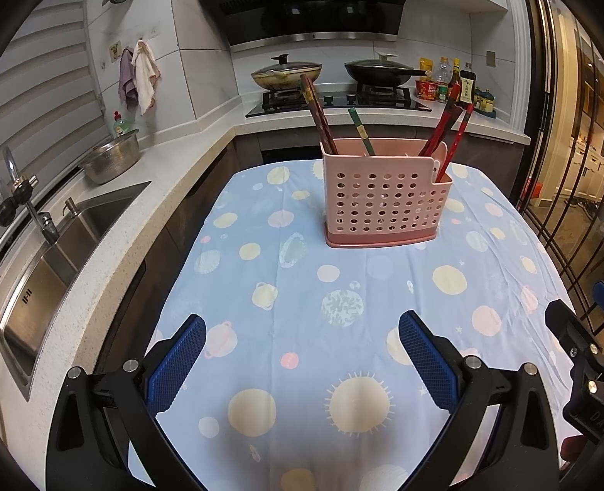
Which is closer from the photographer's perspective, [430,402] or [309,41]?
[430,402]

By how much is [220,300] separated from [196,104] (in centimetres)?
79.7

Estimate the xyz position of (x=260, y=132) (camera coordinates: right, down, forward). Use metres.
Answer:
(-0.151, -0.407, 0.782)

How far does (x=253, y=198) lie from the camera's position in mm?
469

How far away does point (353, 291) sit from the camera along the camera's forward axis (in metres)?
0.293

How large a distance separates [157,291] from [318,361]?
334 mm

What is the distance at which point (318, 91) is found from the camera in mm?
1112

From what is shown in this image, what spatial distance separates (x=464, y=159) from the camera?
2.560 feet

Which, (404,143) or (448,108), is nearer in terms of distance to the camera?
(448,108)

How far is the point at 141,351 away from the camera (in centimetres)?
31.1

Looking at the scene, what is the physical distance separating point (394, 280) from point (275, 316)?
16.0cm

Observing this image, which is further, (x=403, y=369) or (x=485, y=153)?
(x=485, y=153)

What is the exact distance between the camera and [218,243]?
1.244 ft

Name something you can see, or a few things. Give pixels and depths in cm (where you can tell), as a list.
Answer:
- pink perforated utensil holder (385,202): 29.2 cm
- green chopstick (360,131): 21.5 cm
- blue planet-print cloth (300,302): 28.7 cm
- steel sink (53,264)
- metal bowl (113,160): 57.3 cm

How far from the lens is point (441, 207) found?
30.6 centimetres

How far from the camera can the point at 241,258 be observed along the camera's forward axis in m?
0.350

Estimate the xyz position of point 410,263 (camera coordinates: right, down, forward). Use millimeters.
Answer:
(154, 25, 314)

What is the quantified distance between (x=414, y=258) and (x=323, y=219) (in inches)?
6.38
